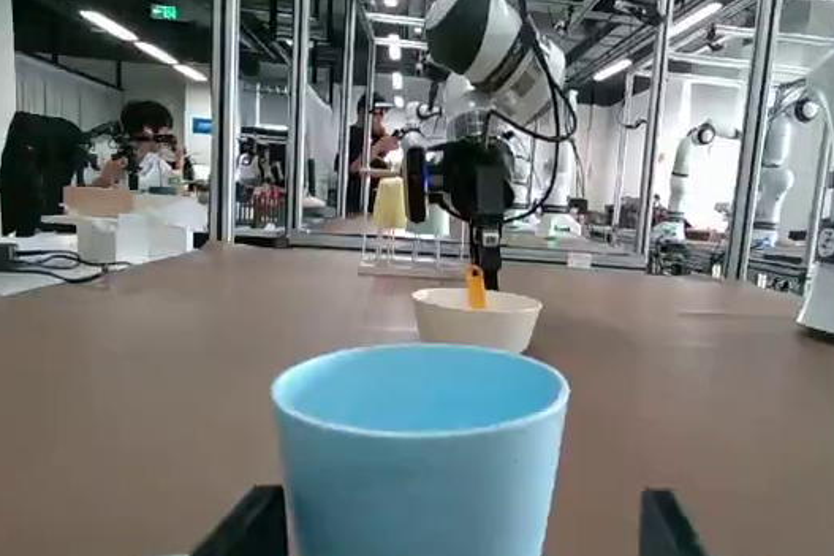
hand-frame displacement to the blue cup at (421, 493):
left: 1 cm; up: 1 cm; back: 3 cm
